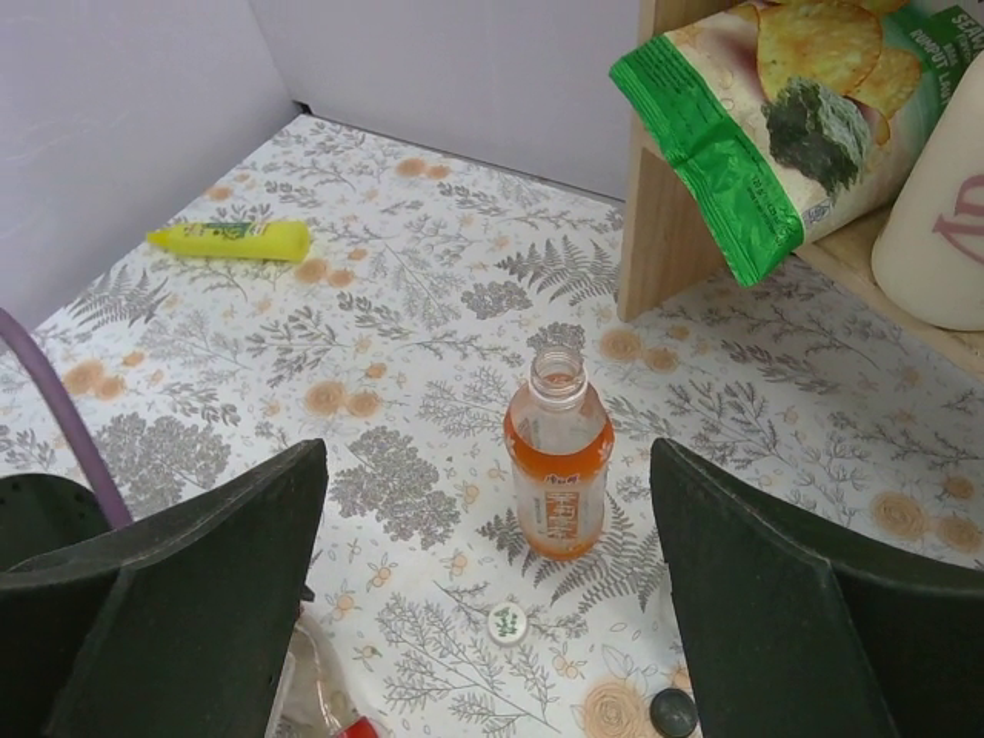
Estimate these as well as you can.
Query: How close are the fingertips to the orange bottle, distance-wise, in centimetres? Just the number.
Result: 17.0
Query: How close are the fingertips to the black cap located at [671, 708], distance-wise, in centimetres? Just the number.
Result: 33.8
